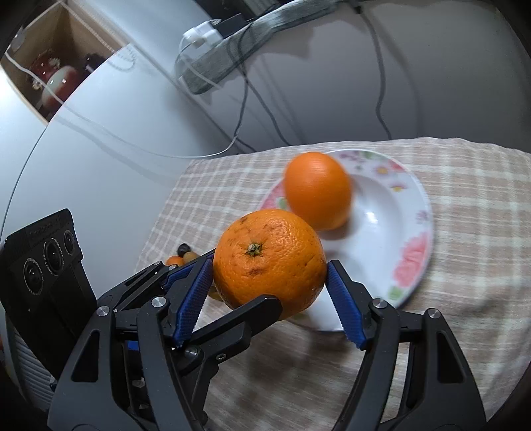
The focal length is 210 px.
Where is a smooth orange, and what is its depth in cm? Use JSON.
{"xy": [317, 191], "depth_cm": 16.3}
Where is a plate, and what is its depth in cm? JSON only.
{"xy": [412, 252], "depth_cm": 12.7}
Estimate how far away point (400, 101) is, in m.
0.282
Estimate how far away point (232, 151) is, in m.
0.651
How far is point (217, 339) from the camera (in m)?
0.076
